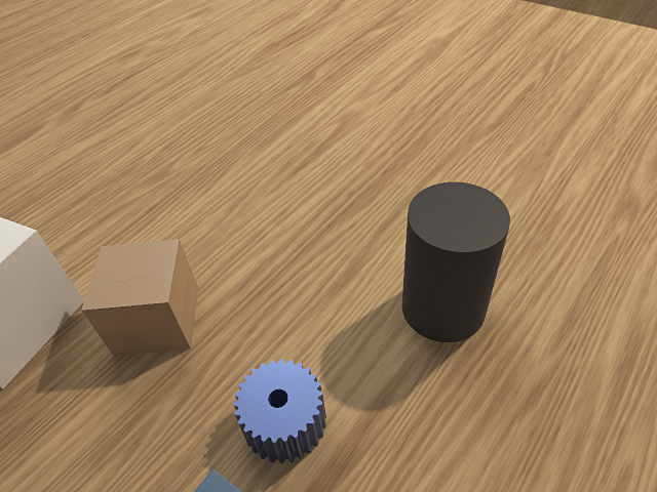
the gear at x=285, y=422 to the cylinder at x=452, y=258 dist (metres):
0.084
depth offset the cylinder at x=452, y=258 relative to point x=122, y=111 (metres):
-0.184
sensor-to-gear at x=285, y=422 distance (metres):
0.191
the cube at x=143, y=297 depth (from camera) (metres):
0.216
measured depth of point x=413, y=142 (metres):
0.330
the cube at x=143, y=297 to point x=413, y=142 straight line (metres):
0.191
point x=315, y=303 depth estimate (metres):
0.252
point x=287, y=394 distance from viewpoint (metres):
0.199
